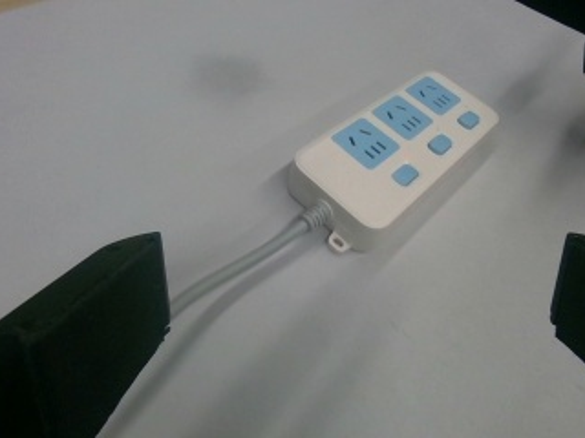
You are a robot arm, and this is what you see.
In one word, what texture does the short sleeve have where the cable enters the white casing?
Ribbed
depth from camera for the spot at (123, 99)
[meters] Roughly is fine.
0.29 m
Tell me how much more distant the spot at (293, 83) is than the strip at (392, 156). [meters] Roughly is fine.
0.07 m
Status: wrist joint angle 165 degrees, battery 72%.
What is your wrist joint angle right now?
165 degrees
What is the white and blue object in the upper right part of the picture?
It is a power strip with three outlets.
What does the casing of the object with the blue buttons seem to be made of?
White plastic
